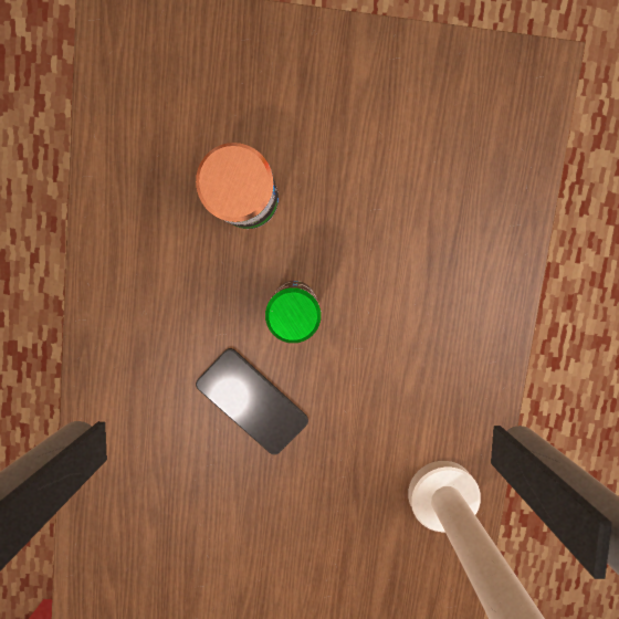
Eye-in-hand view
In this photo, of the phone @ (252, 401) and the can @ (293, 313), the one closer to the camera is the can.
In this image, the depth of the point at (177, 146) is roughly fifty centimetres.
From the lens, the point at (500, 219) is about fifty-two centimetres away.
